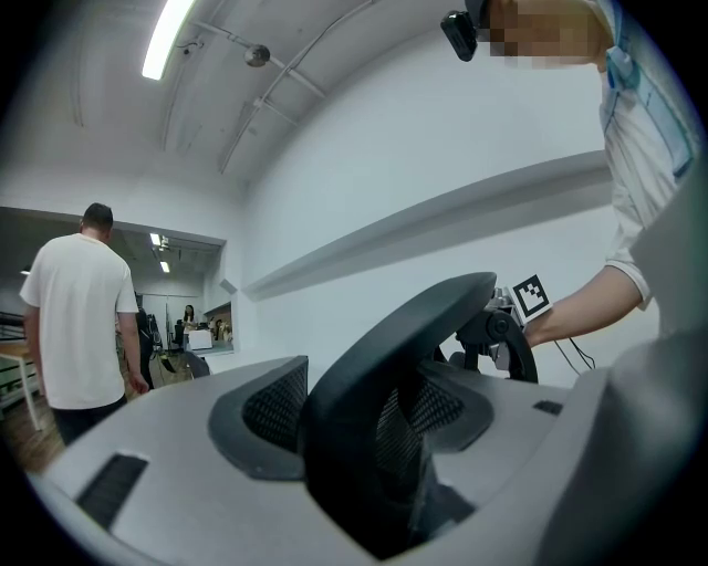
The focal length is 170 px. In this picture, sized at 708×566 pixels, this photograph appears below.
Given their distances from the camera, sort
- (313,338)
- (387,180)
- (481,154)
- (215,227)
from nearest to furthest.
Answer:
(481,154) → (387,180) → (313,338) → (215,227)

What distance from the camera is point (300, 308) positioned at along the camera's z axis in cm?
121.1

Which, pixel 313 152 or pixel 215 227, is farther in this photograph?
pixel 215 227

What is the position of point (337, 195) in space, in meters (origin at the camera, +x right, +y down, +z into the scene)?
(-0.081, -0.457, 0.835)

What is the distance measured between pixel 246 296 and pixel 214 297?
2578mm

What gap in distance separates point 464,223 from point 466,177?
0.197m

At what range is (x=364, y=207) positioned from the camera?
72.1cm

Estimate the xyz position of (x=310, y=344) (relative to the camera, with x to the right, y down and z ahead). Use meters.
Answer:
(-0.302, 0.456, 1.116)

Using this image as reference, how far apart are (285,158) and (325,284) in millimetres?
1326

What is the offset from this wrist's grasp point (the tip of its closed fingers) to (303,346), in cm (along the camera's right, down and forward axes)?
(-37.5, 44.3, 105.5)

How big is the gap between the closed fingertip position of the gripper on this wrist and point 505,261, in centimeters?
69.0

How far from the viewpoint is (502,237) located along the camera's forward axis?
500mm

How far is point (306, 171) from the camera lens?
106.2 centimetres

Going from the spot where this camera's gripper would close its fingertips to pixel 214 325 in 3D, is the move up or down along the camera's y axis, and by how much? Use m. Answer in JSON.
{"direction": "down", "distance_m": 0.944}

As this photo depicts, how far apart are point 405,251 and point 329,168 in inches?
27.52

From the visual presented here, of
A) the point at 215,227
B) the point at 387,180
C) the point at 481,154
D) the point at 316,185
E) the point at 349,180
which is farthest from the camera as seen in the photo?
the point at 215,227

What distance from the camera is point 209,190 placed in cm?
163.5

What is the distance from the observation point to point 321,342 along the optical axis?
3.435ft

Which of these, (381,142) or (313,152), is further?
(313,152)

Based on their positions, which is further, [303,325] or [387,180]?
[303,325]

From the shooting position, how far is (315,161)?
1010 mm

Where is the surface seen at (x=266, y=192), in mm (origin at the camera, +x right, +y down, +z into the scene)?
(-914, -920, 1521)

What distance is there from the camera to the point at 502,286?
1.621 feet

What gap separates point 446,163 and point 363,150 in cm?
46.0

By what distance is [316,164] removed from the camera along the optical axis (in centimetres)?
99.9

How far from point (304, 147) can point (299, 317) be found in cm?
139.5

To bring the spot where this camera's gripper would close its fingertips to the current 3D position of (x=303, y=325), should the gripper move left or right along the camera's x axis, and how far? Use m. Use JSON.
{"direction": "left", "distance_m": 0.371}
